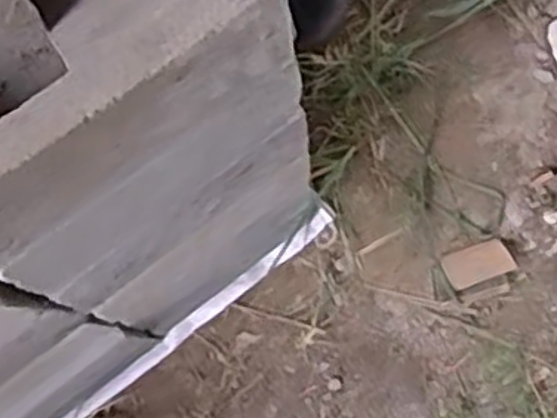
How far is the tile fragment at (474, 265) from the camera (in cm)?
93.1
